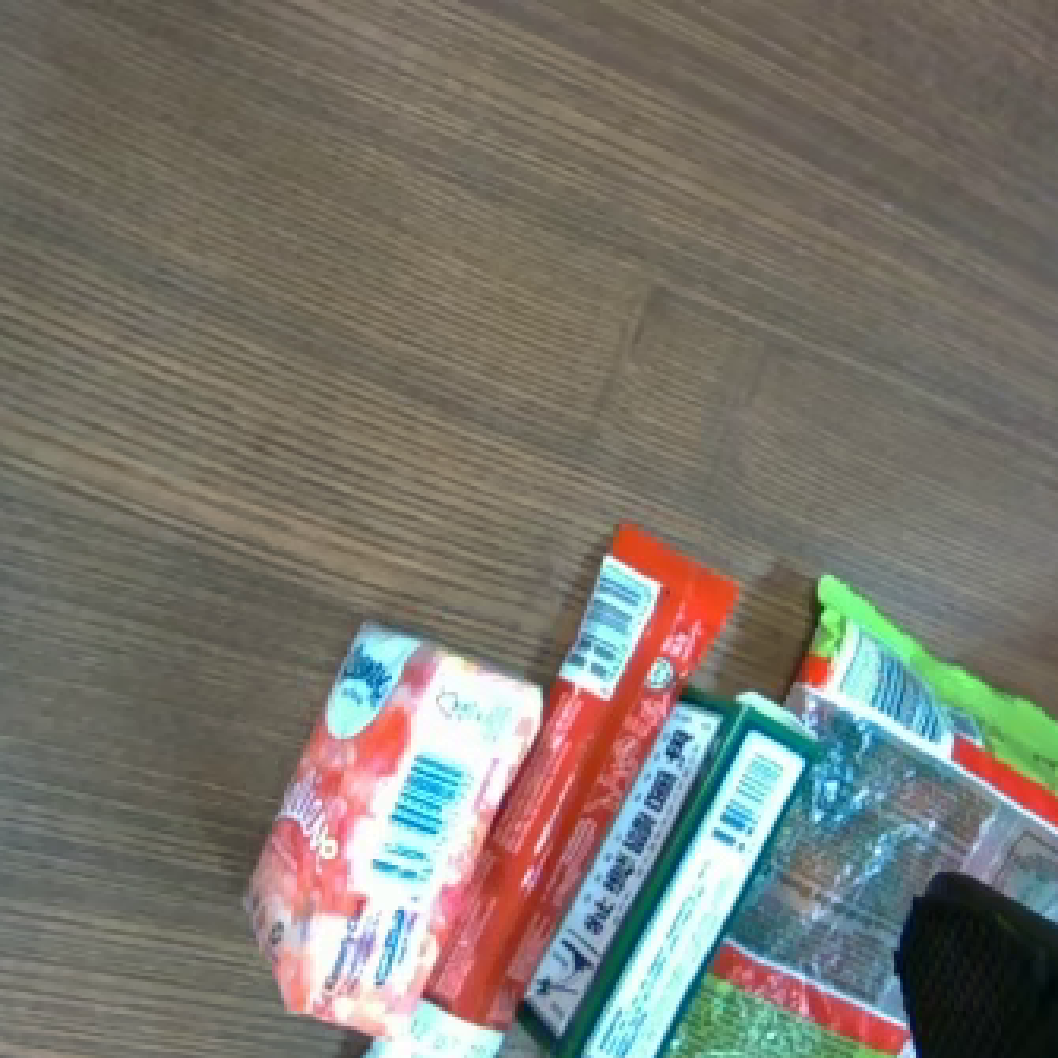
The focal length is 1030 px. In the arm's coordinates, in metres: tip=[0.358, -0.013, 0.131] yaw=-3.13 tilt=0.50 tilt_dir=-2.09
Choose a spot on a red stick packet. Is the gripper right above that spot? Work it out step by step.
Red stick packet: pixel (661, 601)
Spot straight below the gripper: (228, 698)
Offset right in the image: about 0.105 m
Offset up in the image: about 0.022 m
Image right, in the arm's axes = (cos(yaw), sin(yaw)) = (cos(-3.13), sin(-3.13)) = (-1.000, -0.012)
Image up, in the arm's axes = (-sin(yaw), cos(yaw)) = (0.012, -1.000)
Move = offset right * image right + offset up * image up = 0.105 * (-1.000, -0.012) + 0.022 * (0.012, -1.000) = (-0.105, -0.023) m
Target = tip + move = (0.358, -0.013) + (-0.105, -0.023) = (0.253, -0.036) m
Distance to move = sqrt((-0.105)^2 + (-0.023)^2) = 0.107 m
Lined up (within 0.02 m)? 0.107 >= 0.02, so no
